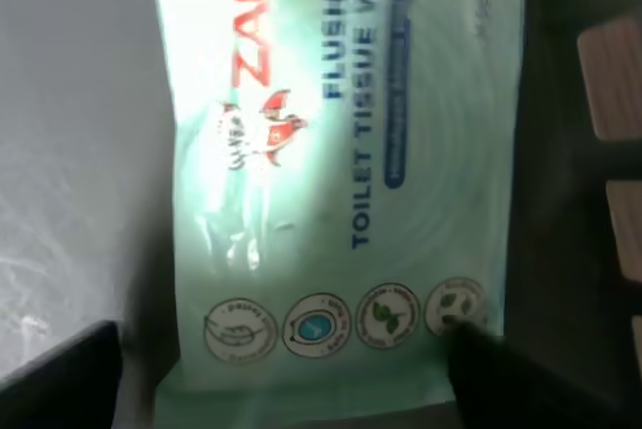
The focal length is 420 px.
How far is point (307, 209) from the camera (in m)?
0.081
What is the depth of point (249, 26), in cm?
7.5
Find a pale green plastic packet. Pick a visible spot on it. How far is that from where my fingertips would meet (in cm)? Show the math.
Where the fingertips would meet: pixel (278, 345), depth ≈ 9.5 cm
Pale green plastic packet: pixel (344, 61), depth ≈ 7.7 cm
Ahead = object depth − fingertip depth = 7.7 − 9.5 = -1.8 cm
Right of the fingertips ≈ 1.2 cm
Down from the fingertips ≈ -5.8 cm
Straight-line distance = √(ahead² + right² + down²) = √((-1.8)² + 1.2² + (-5.8)²) = 6.2 cm
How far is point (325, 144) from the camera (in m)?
0.080
